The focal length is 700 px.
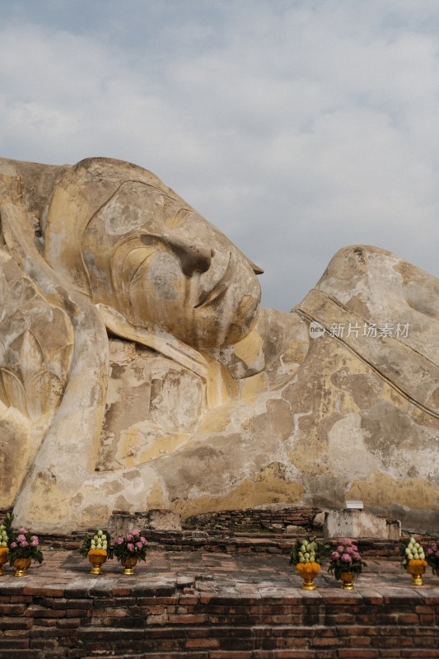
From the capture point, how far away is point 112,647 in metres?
4.29

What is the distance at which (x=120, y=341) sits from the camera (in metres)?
9.11

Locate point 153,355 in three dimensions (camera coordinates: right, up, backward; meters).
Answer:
(-0.86, -0.34, -9.11)

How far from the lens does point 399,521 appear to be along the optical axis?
7.18 meters

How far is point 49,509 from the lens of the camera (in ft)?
23.7

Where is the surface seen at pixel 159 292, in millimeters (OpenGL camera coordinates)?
(-765, 466, -8883)

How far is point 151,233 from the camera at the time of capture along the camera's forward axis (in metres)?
8.92

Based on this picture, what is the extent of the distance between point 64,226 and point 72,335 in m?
1.64

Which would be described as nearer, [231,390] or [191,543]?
[191,543]

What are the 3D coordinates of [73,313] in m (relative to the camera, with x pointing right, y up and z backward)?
(-1.80, 0.20, -8.62)

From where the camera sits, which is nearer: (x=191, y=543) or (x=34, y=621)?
(x=34, y=621)

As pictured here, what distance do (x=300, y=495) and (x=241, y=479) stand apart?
706 mm

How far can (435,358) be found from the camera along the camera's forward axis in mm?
8695

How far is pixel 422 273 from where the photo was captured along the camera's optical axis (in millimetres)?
10039

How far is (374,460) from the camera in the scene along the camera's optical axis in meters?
8.05

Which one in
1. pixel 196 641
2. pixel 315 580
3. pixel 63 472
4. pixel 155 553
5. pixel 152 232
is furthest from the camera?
pixel 152 232

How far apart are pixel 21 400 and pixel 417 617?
17.9 ft

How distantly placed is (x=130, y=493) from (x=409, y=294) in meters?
4.80

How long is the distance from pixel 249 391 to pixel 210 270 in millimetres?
1744

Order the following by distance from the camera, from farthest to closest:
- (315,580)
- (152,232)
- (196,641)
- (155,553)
(152,232), (155,553), (315,580), (196,641)

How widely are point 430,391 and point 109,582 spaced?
4.83m

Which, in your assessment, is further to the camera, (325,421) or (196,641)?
(325,421)

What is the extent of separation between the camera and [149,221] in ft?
29.7
